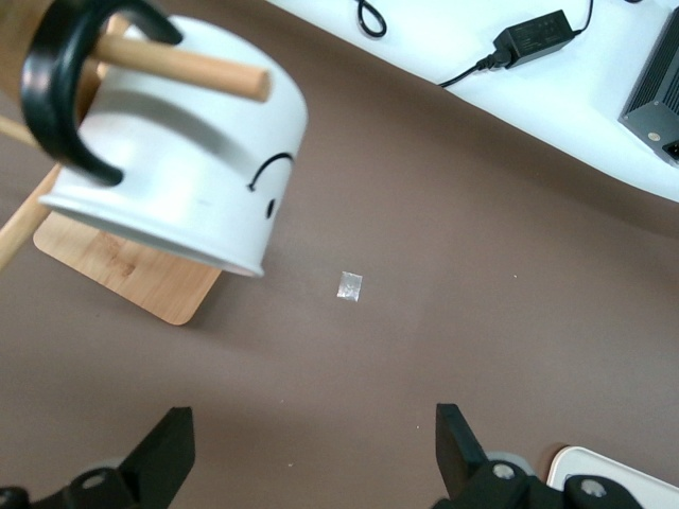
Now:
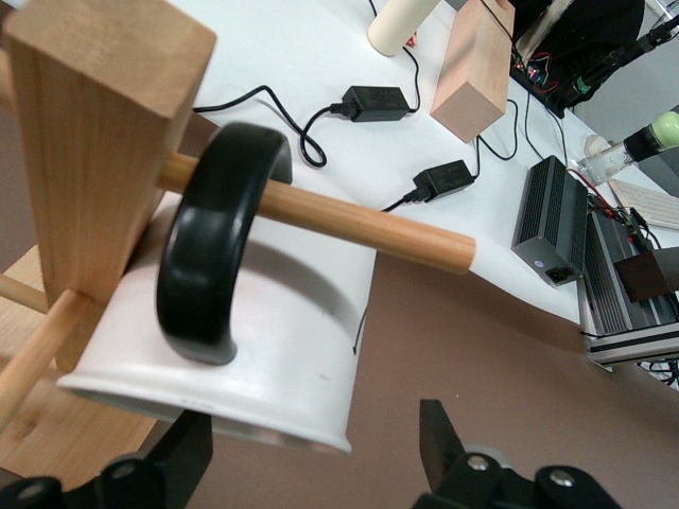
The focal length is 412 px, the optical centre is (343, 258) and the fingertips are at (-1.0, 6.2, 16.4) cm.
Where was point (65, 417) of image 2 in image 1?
[154, 263]
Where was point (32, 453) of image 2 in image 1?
[134, 286]
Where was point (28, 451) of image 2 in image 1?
[131, 284]
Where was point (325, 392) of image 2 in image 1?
[206, 214]
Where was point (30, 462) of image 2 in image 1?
[133, 293]
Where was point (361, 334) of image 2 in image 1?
[266, 178]
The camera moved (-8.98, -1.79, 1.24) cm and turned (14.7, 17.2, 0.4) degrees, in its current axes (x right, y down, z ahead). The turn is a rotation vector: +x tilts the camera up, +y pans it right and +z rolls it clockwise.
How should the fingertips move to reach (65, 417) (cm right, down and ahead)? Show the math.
Match in image 1: (154, 263)
Lens distortion: small
Without the rotation = (154, 263) rotated by (-14.7, -17.2, -0.4) degrees = (-40, 388)
Parallax in x = -40 - 65 = -105 px
Pixels from centre = -40 - 343 = -383 px
Depth = (focal length * move right - pixels from centre * move ahead) / parallax = (412 * (-8.98) - (-383) * 1.24) / (-105) = (-3699.76 - (-474.92)) / (-105) = -3224.84 / (-105) = 30.7 cm
Right of the camera: about -21.0 cm
Down from the camera: about 12.0 cm
Offset = (right, down, depth) - fingertips = (-21.0, 12.0, 30.7) - (-1.0, 6.2, 16.4) = (-20.0, 5.8, 14.3) cm
Is that point where the fingertips would close? no
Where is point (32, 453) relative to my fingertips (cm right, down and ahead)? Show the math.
Match in image 1: (134, 286)
Lens distortion: small
Without the rotation = (134, 286) rotated by (-14.7, -17.2, -0.4) degrees = (-78, 422)
Parallax in x = -78 - 32 = -110 px
Pixels from centre = -78 - 343 = -421 px
Depth = (focal length * move right - pixels from centre * move ahead) / parallax = (412 * (-8.98) - (-421) * 1.24) / (-110) = (-3699.76 - (-522.04)) / (-110) = -3177.72 / (-110) = 28.9 cm
Right of the camera: about -22.0 cm
Down from the camera: about 13.8 cm
Offset = (right, down, depth) - fingertips = (-22.0, 13.8, 28.9) - (-1.0, 6.2, 16.4) = (-21.0, 7.6, 12.5) cm
Is that point where the fingertips would close? no
